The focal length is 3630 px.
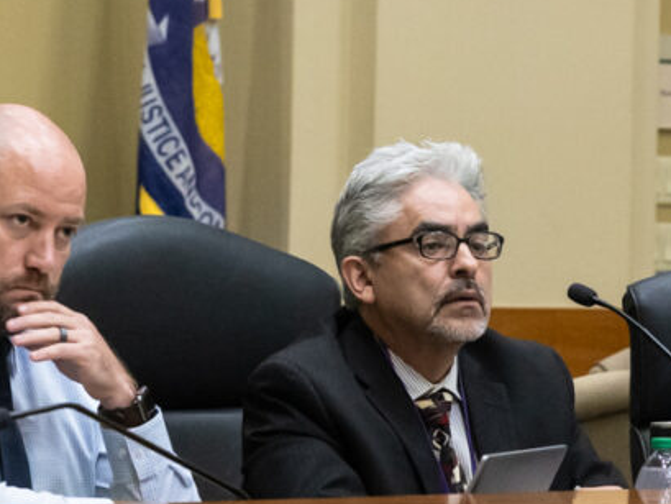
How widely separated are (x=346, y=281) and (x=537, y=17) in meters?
3.42

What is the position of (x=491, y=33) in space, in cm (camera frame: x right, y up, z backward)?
(36, 51, -843)

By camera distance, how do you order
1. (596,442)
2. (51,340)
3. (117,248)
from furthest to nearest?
(596,442) → (117,248) → (51,340)

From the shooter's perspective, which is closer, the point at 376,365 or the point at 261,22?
the point at 376,365

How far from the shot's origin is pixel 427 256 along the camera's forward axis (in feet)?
16.5

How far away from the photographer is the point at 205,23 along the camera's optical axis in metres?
8.11

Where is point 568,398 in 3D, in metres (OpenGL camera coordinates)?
(0.34, -0.21, -5.27)

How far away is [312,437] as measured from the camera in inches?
185

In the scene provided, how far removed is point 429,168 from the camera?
17.1 ft

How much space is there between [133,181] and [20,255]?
12.8 ft

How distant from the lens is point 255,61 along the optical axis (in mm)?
8696

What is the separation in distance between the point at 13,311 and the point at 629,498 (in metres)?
1.78

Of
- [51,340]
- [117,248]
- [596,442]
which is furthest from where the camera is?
[596,442]

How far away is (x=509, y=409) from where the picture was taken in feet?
16.7

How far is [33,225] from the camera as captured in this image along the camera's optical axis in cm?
483

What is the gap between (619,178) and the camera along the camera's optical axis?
8.70 meters

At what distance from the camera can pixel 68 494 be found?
4.82 m

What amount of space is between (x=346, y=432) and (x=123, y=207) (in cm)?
397

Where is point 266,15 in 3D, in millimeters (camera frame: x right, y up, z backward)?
(-162, 555, -8558)

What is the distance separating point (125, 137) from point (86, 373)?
163 inches

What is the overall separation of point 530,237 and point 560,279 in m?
0.13

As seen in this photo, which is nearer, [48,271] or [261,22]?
[48,271]
